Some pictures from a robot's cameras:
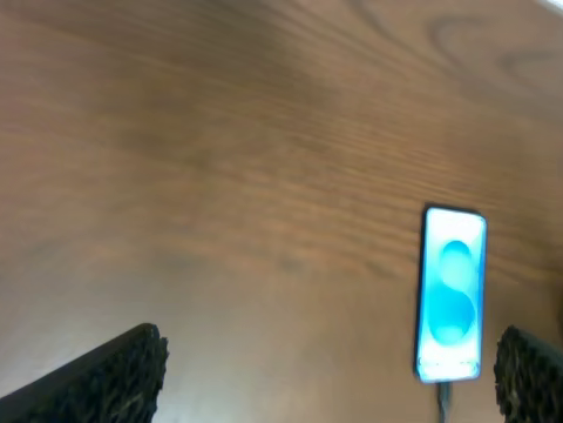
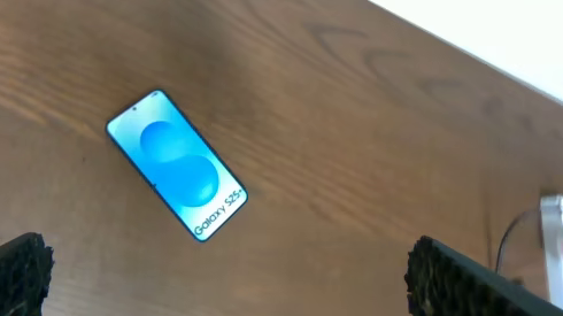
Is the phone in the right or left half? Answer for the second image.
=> left
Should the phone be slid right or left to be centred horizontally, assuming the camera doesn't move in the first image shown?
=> left
